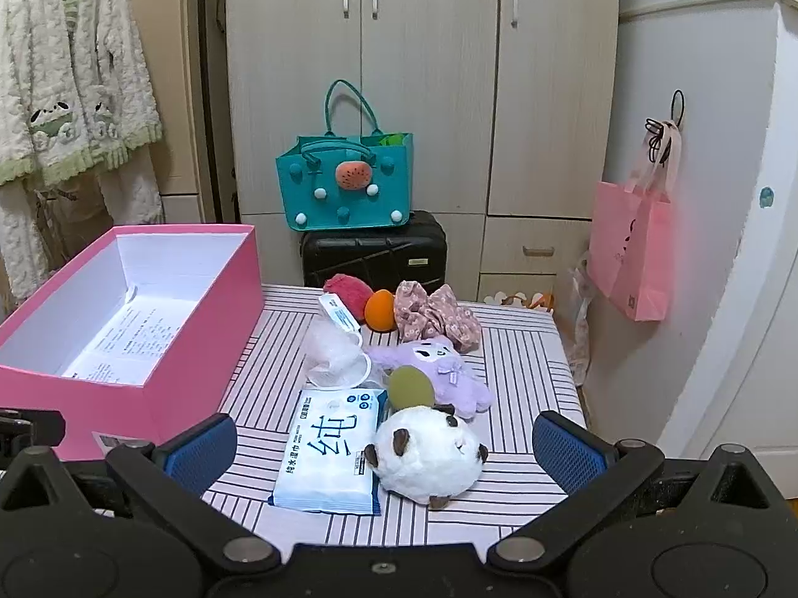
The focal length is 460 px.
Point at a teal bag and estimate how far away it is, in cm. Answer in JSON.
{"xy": [336, 181], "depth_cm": 99.8}
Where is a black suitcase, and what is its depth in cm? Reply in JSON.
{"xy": [384, 256], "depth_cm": 105.5}
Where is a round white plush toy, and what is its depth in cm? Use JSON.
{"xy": [425, 455], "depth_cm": 29.5}
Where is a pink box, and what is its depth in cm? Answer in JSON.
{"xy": [154, 312], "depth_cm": 53.4}
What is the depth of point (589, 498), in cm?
7.3
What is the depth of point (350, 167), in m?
0.949
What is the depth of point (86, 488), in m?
0.077
